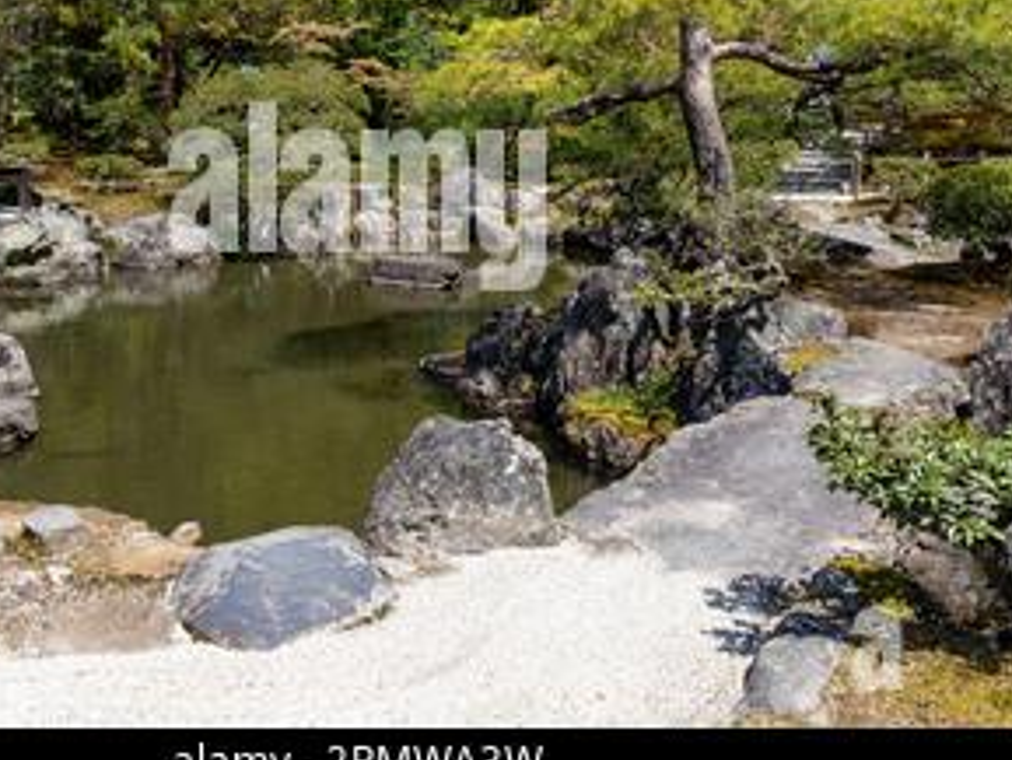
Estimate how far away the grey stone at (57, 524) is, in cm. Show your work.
Edge pixels: (24, 530), (84, 518)
True size ≈ 29.5 cm
Apparent size = sqrt((84 - 24)^2 + (530 - 518)^2) = 61 px
Focal length ≈ 1210 px
Distance from the camera = focal length * true size / apparent size = 1210 * 29.5 / 61 = 585.2 cm
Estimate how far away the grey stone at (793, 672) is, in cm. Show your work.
Edge pixels: (746, 675), (836, 675)
True size ≈ 29.3 cm
Apparent size = 836 - 746 = 90 px
Distance from the camera = focal length * true size / apparent size = 1210 * 29.3 / 90 = 393.9 cm
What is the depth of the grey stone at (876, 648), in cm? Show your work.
Edge pixels: (875, 605), (880, 691)
True size ≈ 28.6 cm
Apparent size = sqrt((880 - 875)^2 + (691 - 605)^2) = 86 px
Distance from the camera = focal length * true size / apparent size = 1210 * 28.6 / 86 = 402.4 cm
